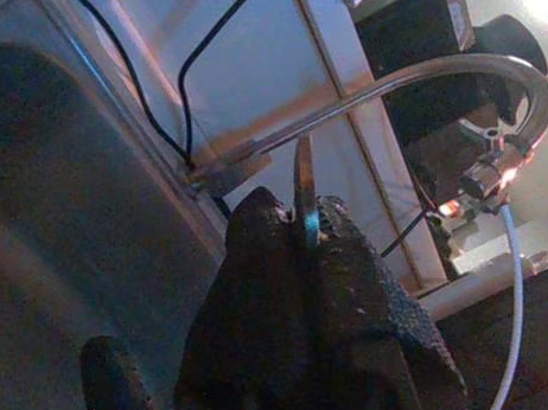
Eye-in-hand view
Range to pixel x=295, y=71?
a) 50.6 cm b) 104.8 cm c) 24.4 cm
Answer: a)
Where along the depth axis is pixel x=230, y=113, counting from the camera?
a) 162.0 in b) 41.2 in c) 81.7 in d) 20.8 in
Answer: d)
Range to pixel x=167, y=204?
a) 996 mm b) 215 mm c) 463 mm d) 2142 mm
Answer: c)
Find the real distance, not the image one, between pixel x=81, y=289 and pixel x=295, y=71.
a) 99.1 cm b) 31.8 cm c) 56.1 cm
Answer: b)
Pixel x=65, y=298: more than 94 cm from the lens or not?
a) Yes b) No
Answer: b)
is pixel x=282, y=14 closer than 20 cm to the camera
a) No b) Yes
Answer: a)
